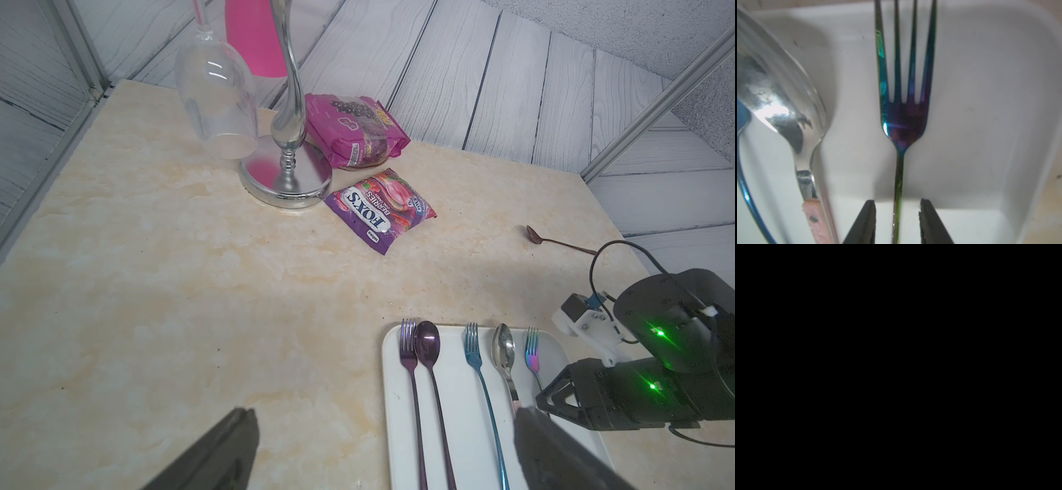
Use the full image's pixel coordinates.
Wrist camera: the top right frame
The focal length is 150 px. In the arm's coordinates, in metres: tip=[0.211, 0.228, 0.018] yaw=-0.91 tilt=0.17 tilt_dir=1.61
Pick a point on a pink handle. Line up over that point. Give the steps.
Pink handle: pixel (817, 222)
Spot straight below the gripper: (909, 197)
Error right in the image ≈ -0.061 m
Error up in the image ≈ -0.023 m
Image right, in the arm's axes = (cos(yaw), sin(yaw)) = (cos(-0.91), sin(-0.91)) = (0.614, -0.790)
Image up, in the arm's axes = (-sin(yaw), cos(yaw)) = (0.790, 0.614)
Move = error right × image right + error up × image up = -0.061 × (0.614, -0.790) + (-0.023) × (0.790, 0.614) = (-0.056, 0.034) m
Target = tip + move = (0.211, 0.228) + (-0.056, 0.034) = (0.155, 0.262) m
Distance to move = √((-0.056)² + 0.034²) = 0.066 m
Lined up to begin with (within 0.02 m)? 0.066 ≥ 0.02, so no
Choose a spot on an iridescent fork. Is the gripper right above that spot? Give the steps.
Iridescent fork: pixel (903, 111)
Spot straight below the gripper: (909, 197)
Error right in the image ≈ -0.004 m
Error up in the image ≈ 0.054 m
Image right, in the arm's axes = (cos(yaw), sin(yaw)) = (cos(-0.91), sin(-0.91)) = (0.614, -0.790)
Image up, in the arm's axes = (-sin(yaw), cos(yaw)) = (0.790, 0.614)
Move = error right × image right + error up × image up = -0.004 × (0.614, -0.790) + 0.054 × (0.790, 0.614) = (0.040, 0.036) m
Target = tip + move = (0.211, 0.228) + (0.040, 0.036) = (0.251, 0.264) m
Distance to move = √(0.040² + 0.036²) = 0.054 m
Lined up (within 0.02 m)? 0.054 ≥ 0.02, so no
